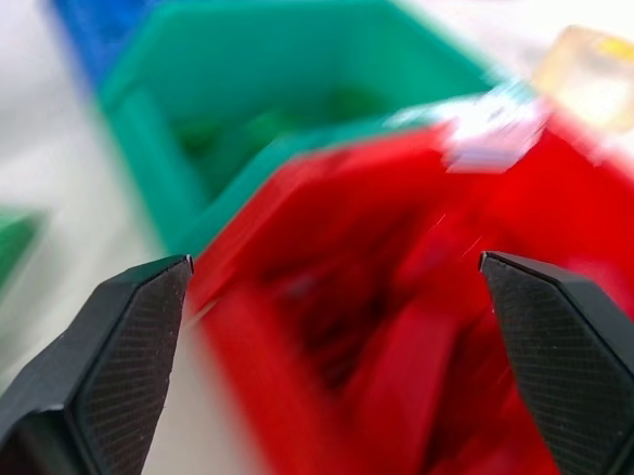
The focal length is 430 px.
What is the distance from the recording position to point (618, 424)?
59 millimetres

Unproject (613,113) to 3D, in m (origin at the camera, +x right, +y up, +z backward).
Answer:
(0.263, 0.110, -0.373)

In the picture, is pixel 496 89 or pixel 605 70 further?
pixel 605 70

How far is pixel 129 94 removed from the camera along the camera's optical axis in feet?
0.669

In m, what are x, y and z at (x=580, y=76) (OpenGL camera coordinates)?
(0.234, 0.144, -0.375)

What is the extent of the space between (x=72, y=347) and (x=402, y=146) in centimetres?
12.6

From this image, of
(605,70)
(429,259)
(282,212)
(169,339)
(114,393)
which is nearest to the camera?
(114,393)

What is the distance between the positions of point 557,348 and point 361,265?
115 mm

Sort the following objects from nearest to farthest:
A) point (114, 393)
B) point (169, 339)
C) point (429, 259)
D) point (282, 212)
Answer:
1. point (114, 393)
2. point (169, 339)
3. point (282, 212)
4. point (429, 259)

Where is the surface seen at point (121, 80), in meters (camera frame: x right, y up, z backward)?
(-0.093, 0.075, -0.202)

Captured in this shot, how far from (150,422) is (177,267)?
0.102 feet

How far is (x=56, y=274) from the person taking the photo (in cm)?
18.7

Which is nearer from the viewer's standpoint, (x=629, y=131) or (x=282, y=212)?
(x=282, y=212)

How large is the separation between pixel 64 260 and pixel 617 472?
204mm

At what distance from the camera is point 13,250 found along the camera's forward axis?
0.190 m

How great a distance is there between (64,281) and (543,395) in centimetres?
18.5

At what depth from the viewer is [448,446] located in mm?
138

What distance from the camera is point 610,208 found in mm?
185

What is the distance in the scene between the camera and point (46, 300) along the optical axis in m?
0.179

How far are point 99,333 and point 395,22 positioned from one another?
25.7cm

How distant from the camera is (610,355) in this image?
61 millimetres

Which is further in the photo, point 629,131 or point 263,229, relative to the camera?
point 629,131

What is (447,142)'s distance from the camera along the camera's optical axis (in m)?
0.168
